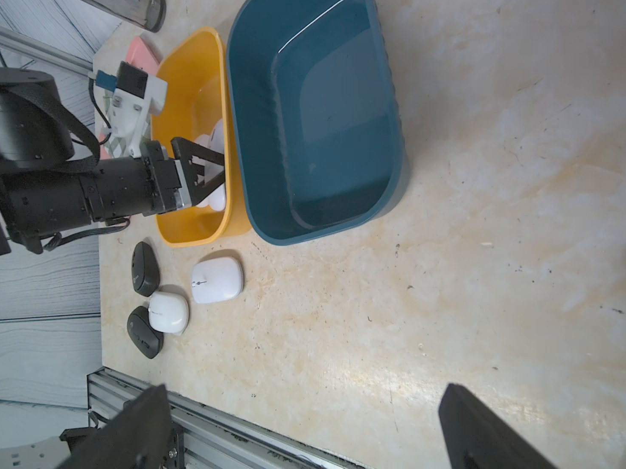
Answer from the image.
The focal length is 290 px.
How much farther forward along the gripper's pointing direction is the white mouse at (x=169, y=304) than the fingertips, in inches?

About 11.6 in

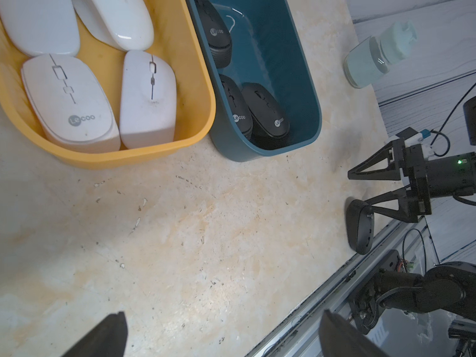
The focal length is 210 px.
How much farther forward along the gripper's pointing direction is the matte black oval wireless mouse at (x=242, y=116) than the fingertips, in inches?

About 8.9 in

